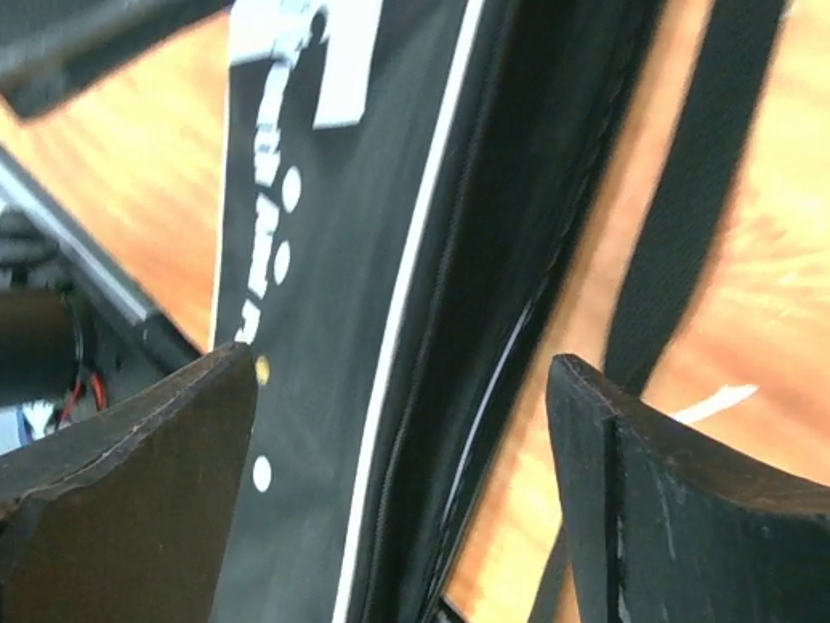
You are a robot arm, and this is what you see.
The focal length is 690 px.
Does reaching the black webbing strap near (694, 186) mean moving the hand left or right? right
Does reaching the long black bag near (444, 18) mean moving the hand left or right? right
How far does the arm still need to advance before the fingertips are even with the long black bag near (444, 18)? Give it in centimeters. about 7.8 centimeters
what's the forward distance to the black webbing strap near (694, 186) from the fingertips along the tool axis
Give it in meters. about 0.057 meters
